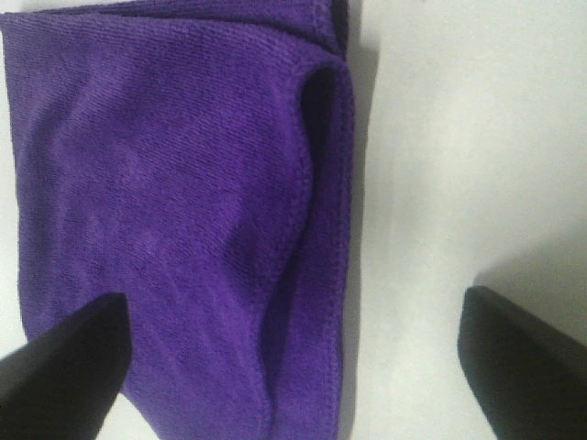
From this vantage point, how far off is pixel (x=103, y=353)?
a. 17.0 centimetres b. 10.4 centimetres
b
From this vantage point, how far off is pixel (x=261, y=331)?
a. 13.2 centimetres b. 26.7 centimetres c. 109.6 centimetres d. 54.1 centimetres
a
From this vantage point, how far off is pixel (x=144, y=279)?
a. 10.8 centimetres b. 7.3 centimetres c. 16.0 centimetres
c
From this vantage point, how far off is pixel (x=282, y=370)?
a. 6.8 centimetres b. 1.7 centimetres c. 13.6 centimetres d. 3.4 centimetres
c
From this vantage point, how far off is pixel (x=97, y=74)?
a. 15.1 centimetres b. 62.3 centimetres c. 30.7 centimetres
a
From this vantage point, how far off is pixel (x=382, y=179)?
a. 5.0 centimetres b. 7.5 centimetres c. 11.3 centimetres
c
